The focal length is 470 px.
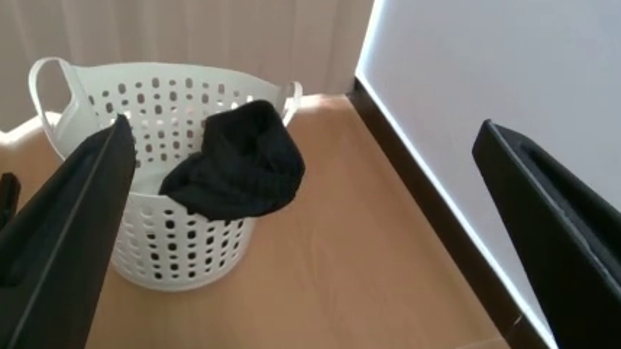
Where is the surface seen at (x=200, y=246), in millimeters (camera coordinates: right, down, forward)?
(-188, 124, 797)

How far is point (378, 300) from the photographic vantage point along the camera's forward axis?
970 mm

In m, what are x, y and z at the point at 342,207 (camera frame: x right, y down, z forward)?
(0.074, 0.079, 1.138)

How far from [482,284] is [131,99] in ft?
2.694

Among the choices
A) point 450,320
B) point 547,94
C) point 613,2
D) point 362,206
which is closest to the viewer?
point 613,2

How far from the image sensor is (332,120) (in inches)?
54.29

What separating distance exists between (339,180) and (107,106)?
579 millimetres

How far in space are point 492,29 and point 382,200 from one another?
461 millimetres

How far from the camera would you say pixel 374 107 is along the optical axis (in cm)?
134.8

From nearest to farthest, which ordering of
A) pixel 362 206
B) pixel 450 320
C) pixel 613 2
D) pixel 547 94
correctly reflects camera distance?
pixel 613 2, pixel 547 94, pixel 450 320, pixel 362 206

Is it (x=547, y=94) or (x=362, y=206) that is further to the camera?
(x=362, y=206)

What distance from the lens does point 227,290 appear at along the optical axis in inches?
36.80

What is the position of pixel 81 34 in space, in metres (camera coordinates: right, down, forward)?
(-0.530, -0.326, 1.043)

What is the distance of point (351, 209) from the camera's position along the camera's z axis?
1137 millimetres

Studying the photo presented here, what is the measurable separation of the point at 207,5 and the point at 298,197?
1.677ft

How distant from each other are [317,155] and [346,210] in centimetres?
19.6

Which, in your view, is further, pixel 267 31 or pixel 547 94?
pixel 267 31

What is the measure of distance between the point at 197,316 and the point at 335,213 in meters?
0.398

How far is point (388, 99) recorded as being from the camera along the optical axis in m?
1.295

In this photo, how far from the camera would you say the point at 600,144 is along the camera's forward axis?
0.732m

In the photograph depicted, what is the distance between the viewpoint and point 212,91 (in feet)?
3.220

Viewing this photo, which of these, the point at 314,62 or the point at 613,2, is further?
the point at 314,62

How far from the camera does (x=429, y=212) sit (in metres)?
1.147
